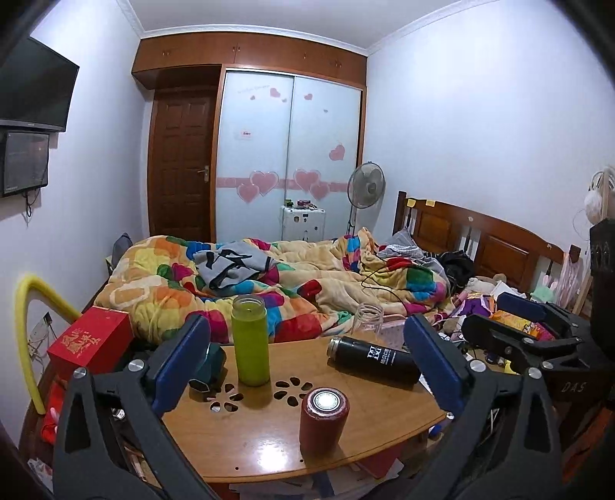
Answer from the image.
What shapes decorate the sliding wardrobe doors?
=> The sliding wardrobe doors are decorated with pink hearts.
How far from the camera would you say the wooden table at column 250, row 442 is? Give it in inches. Leave out the unit.
=> 10.7
Tell me how far it is between the wooden table at column 250, row 442 and the bed at column 308, row 285. Give it in inches. Leave out the unit.
=> 26.5
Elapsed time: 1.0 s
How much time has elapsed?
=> 1.0 s
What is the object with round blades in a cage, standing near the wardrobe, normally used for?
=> Moving air to cool people
Compute the depth of the black flask at column 375, row 360 in camera coordinates. Give it in inches. Leave out the unit.
=> 16.9
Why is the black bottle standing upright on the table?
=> The black bottle isn't standing upright; it is lying on its side.
